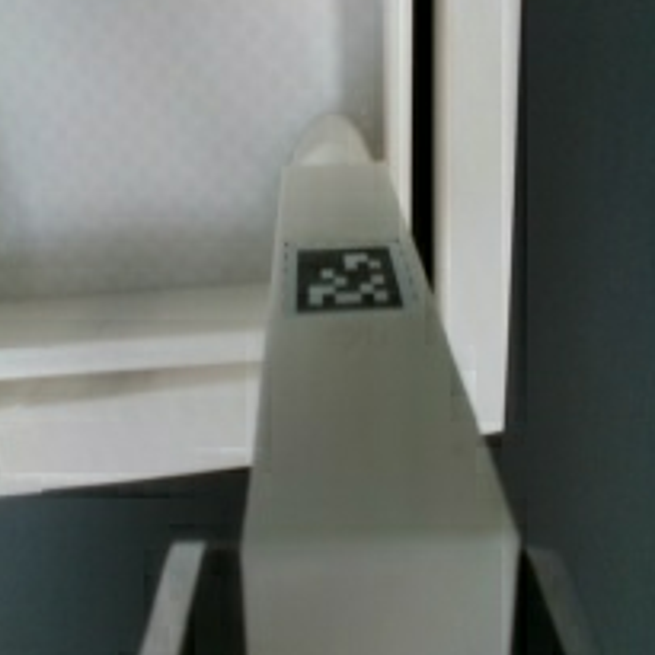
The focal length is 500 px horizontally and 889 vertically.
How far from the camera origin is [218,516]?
0.227 m

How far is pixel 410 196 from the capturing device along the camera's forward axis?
0.183 meters

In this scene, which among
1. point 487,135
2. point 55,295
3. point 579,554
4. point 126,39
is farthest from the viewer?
point 579,554

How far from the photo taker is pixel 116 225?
193 mm

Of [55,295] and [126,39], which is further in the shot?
[55,295]

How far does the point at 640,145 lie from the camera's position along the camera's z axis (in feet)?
0.601

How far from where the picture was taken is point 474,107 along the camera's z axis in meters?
0.153

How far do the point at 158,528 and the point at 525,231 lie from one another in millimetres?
172

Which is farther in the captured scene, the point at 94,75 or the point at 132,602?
the point at 132,602

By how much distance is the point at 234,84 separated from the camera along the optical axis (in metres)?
0.180

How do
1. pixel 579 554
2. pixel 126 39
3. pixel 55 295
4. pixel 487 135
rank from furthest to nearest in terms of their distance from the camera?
pixel 579 554, pixel 55 295, pixel 126 39, pixel 487 135

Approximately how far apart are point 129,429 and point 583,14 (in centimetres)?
18.1

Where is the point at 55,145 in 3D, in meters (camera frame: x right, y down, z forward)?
(-0.100, -0.038, 0.186)

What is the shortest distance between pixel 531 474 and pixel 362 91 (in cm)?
11.8

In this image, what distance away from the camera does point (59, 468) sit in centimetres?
19.1

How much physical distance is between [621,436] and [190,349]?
0.577ft

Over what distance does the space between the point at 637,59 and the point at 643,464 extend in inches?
3.84

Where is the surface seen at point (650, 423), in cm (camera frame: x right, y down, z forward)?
(13.4, 2.2, 21.0)

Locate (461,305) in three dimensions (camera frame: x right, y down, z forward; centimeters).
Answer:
(4.5, -0.4, 16.9)

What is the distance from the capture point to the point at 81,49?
0.585 ft

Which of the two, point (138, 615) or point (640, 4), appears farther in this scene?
point (138, 615)

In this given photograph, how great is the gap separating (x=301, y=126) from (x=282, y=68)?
1.3cm

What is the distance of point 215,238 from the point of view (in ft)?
0.634
